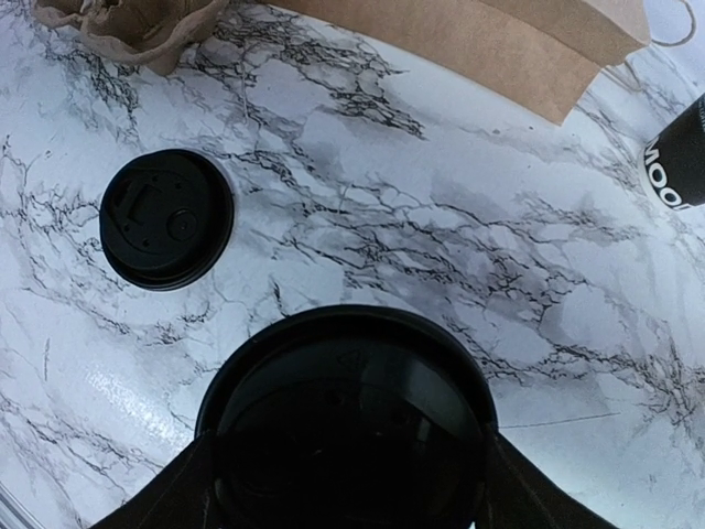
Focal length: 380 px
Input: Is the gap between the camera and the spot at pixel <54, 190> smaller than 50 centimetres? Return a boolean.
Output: true
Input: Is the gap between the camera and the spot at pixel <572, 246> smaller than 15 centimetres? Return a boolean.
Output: false
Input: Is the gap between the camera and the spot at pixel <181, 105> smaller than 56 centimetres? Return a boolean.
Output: true
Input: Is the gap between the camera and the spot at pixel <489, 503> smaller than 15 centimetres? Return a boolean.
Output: true
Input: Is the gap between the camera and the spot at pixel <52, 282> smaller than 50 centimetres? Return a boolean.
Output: true
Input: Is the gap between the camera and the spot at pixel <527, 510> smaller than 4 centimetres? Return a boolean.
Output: false
